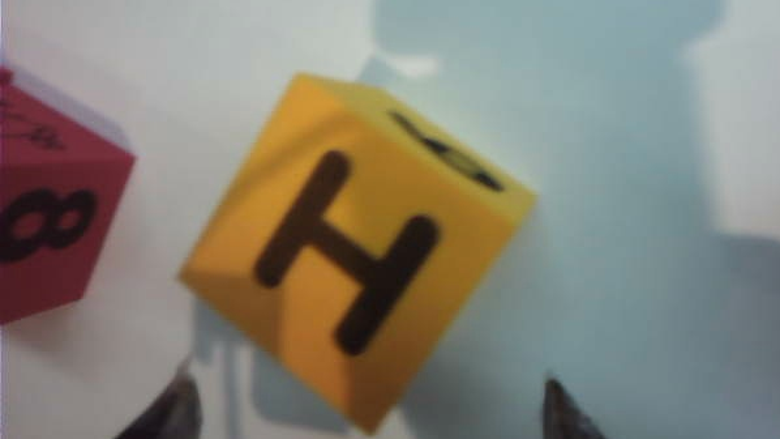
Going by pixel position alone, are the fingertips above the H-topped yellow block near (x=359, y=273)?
no
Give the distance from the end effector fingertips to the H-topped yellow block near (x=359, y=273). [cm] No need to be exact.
2
